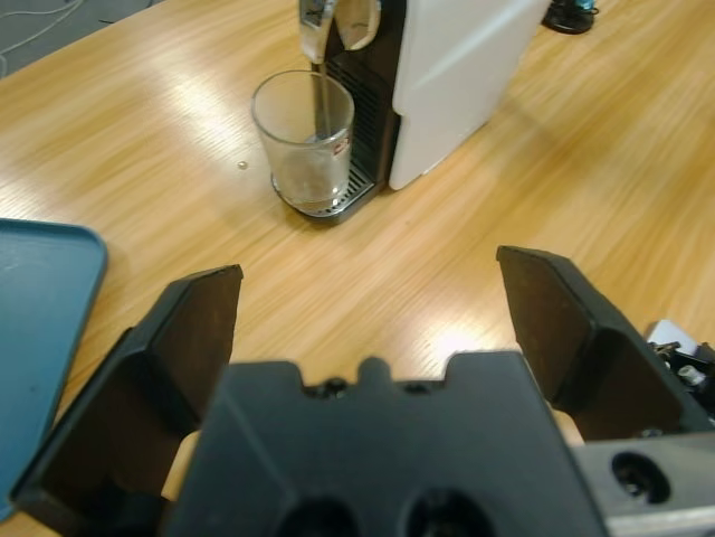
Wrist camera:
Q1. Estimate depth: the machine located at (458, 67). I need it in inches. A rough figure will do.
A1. 10 inches

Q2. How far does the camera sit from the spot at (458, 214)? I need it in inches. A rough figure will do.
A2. 14 inches

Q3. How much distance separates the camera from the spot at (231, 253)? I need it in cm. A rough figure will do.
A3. 31 centimetres

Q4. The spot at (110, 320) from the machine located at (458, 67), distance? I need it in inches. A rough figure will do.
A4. 14 inches

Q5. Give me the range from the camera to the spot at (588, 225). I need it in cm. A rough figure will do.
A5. 36 centimetres

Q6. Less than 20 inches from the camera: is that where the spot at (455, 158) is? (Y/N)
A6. Y

